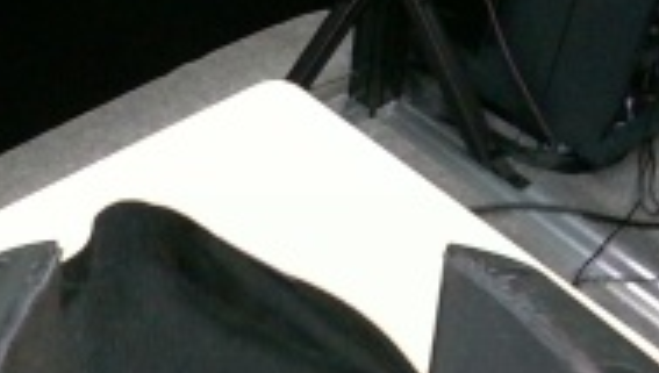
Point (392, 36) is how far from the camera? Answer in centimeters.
155.8 cm.
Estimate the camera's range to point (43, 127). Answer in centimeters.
130.7 cm.
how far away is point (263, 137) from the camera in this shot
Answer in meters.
0.581 m.
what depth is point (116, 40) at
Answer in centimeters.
130.4 cm.
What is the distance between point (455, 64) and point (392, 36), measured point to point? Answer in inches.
5.2 in.
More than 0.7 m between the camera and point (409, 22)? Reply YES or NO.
YES.
